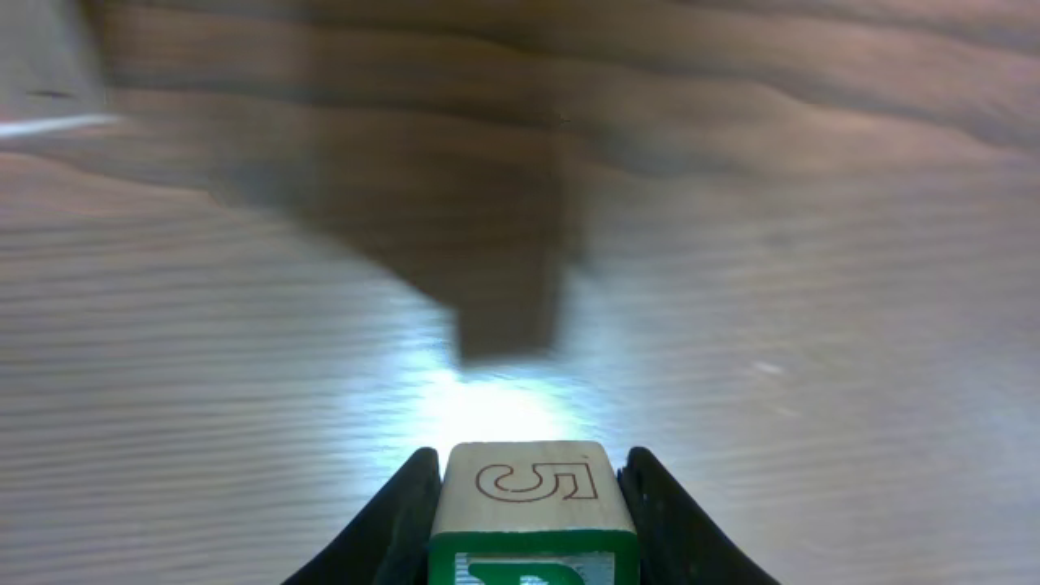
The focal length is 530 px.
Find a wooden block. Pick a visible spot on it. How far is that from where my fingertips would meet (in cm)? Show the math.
Where the fingertips would meet: at (518, 479), depth: about 9.5 cm
Wooden block: at (532, 522), depth: about 7.3 cm
Forward = object depth - fingertip depth = 7.3 - 9.5 = -2.2 cm
Right of the fingertips: about 0.2 cm
Down from the fingertips: about -0.2 cm
Total distance = sqrt(forward^2 + right^2 + down^2) = sqrt((-2.2)^2 + 0.2^2 + (-0.2)^2) = 2.2 cm
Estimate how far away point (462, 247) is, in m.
0.120
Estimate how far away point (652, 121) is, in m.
0.114
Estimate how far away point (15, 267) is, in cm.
10.9
